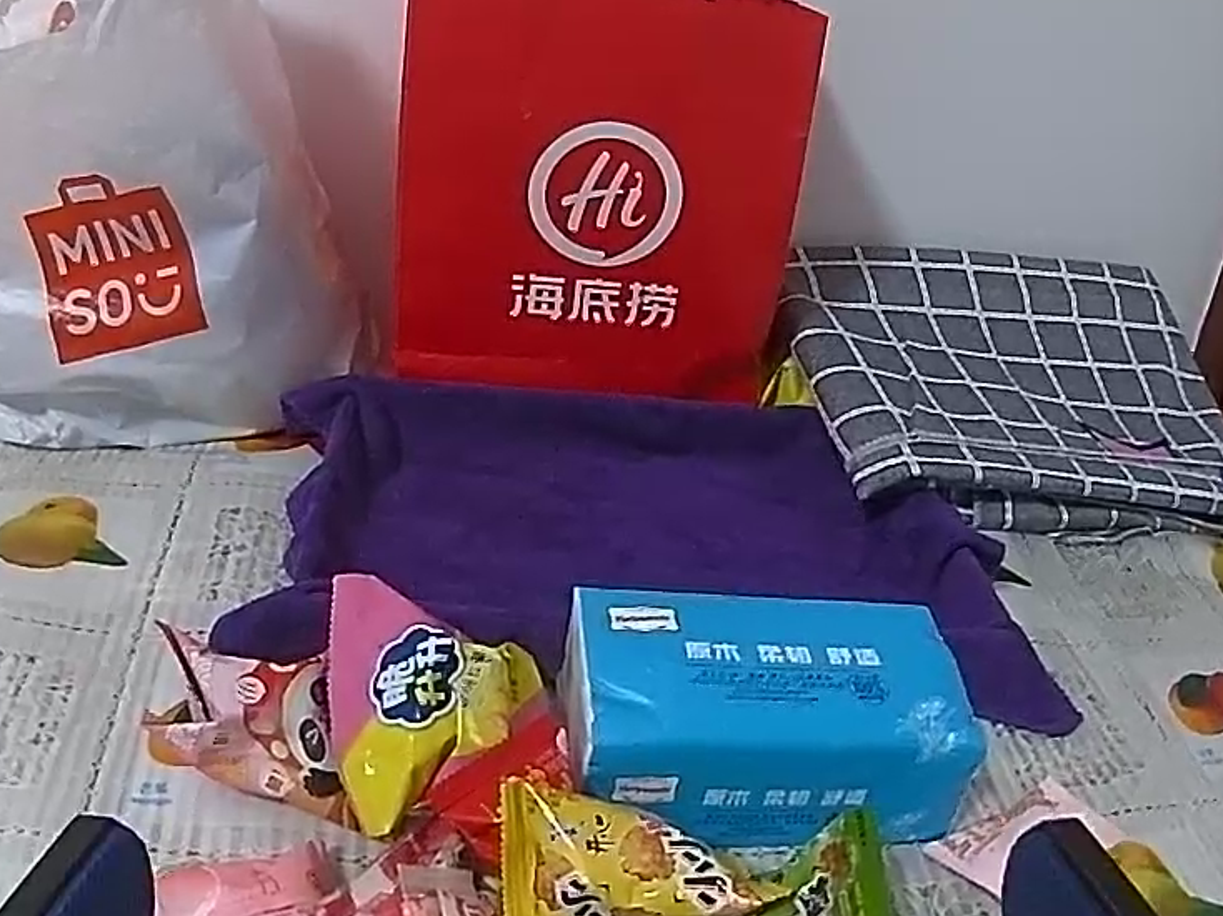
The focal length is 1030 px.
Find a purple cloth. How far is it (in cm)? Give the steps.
Position in the image: (482, 500)
Edges: (288, 510), (991, 577)
Size in pixels = √((991 − 288)² + (577 − 510)²) = 706 px
Real size ≈ 35.0 cm
Depth = focal length × real size / size in pixels = 1030 × 35.0 / 706 = 51.1 cm
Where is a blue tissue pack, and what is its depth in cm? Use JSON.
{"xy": [742, 718], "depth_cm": 35.6}
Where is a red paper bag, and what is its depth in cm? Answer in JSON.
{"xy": [602, 140], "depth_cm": 52.0}
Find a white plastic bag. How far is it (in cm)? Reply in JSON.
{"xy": [102, 185], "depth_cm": 45.9}
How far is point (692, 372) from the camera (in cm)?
60.9
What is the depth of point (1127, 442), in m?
0.622
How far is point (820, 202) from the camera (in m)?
0.681
